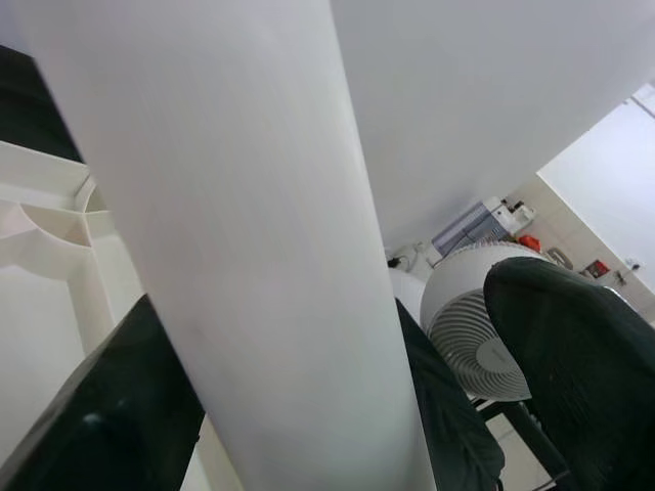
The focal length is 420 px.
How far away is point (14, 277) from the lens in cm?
26.3

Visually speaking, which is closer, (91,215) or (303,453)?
(303,453)

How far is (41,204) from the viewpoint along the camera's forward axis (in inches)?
12.48

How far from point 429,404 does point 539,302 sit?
0.029 meters

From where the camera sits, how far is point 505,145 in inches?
36.06

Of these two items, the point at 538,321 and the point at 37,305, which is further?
the point at 37,305

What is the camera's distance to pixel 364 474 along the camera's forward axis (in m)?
0.062

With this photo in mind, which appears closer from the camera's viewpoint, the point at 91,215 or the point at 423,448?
the point at 423,448

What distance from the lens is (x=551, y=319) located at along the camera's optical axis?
0.074m

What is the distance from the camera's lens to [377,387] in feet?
0.198

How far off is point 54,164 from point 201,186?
34.4cm

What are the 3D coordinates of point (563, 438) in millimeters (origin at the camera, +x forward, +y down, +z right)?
(70, 33, 39)

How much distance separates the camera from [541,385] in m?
0.078

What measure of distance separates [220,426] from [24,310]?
26.0 cm

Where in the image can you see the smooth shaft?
(255, 235)

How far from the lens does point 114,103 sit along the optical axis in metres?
0.053

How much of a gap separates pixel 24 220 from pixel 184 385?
28.9cm

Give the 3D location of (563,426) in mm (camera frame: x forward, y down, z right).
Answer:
(71, 31, 39)
